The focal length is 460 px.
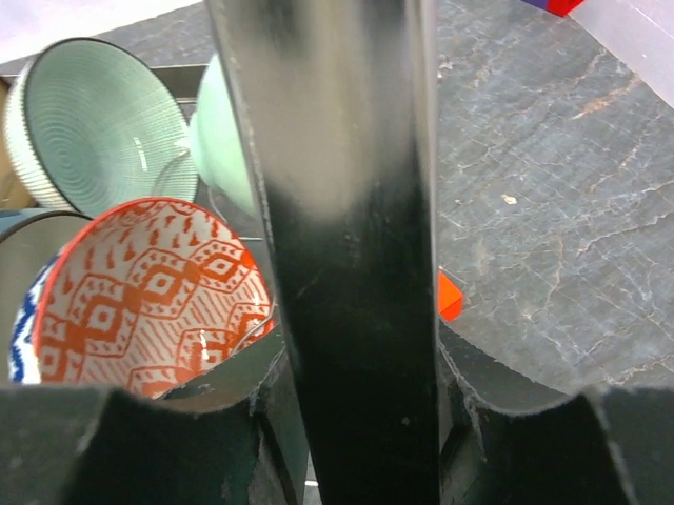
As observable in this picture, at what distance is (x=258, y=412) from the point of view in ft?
0.222

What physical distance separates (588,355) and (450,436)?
208 mm

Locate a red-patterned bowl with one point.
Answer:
(155, 294)

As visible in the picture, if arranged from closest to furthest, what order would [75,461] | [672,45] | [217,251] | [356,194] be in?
[75,461] < [356,194] < [217,251] < [672,45]

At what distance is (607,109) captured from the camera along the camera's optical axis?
329mm

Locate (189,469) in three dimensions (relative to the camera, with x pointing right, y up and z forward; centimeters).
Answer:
(-1.6, -2.4, 5.1)

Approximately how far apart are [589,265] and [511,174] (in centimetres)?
8.4

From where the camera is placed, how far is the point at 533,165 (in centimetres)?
31.3

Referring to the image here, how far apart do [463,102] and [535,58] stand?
0.080m

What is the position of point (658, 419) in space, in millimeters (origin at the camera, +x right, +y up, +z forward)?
(23, -12, 31)

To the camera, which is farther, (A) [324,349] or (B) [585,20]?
(B) [585,20]

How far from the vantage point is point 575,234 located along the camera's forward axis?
0.919 ft

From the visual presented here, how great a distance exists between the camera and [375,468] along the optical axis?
0.083 m

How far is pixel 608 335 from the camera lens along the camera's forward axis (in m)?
0.244

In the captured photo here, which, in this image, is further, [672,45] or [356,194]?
[672,45]

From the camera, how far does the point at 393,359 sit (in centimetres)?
7.3

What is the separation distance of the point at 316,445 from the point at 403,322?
0.098 feet

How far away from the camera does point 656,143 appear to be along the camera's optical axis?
30.6cm
